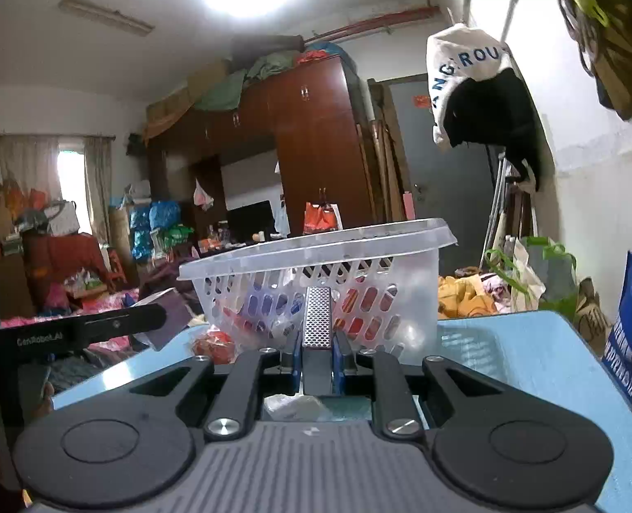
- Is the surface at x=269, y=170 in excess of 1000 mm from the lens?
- Yes
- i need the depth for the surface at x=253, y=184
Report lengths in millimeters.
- About 3417 mm
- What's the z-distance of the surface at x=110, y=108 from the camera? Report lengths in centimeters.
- About 320.5 cm
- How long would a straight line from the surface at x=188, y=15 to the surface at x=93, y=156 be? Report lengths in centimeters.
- About 216.0 cm
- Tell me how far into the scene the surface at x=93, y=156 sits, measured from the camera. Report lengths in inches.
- About 120.9 in
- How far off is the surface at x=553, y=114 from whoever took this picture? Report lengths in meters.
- About 0.796 m
